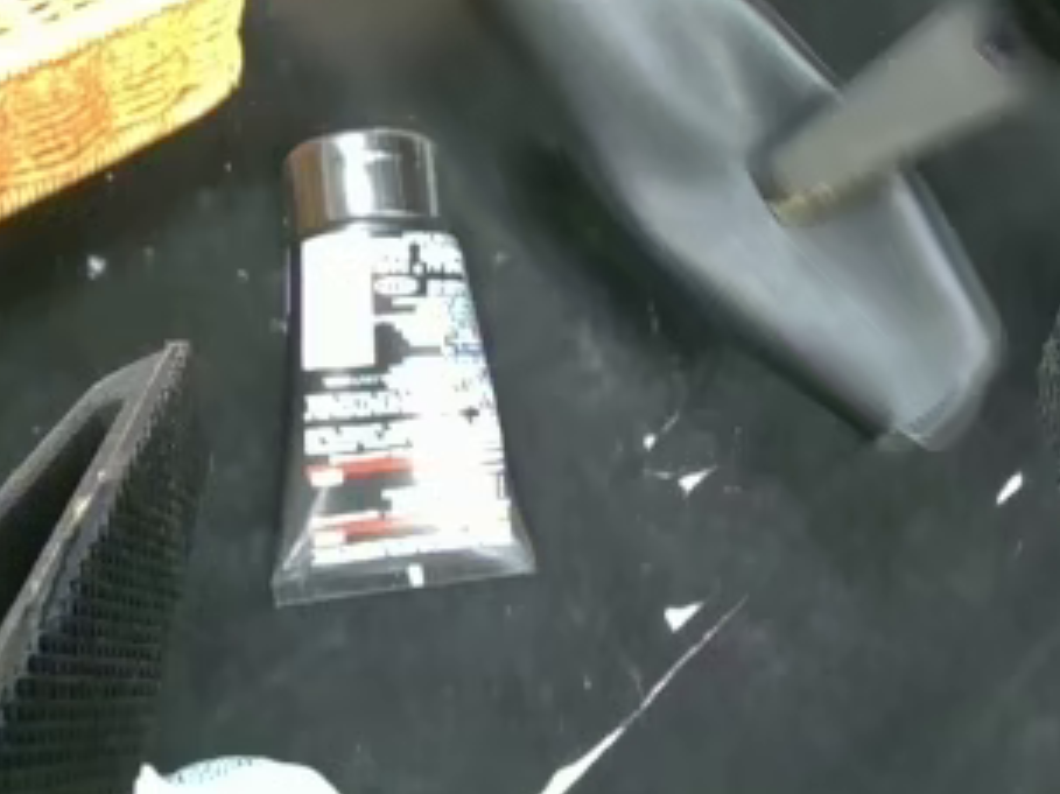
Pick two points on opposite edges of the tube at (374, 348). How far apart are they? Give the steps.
True span ≈ 12.7 cm
Edges: (347, 136), (405, 587)
Apparent span = √((405 − 347)² + (587 − 136)²) = 455 px
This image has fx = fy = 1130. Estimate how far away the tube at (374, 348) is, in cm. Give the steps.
Distance from the camera = focal length × true span ÷ apparent span = 1130 × 12.7 ÷ 455 = 31.5 cm
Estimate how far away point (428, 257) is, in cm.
31.7
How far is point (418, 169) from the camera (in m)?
0.322
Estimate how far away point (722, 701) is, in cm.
33.7
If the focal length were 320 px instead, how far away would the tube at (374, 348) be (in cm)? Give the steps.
Distance from the camera = focal length × true span ÷ apparent span = 320 × 12.7 ÷ 455 = 8.9 cm
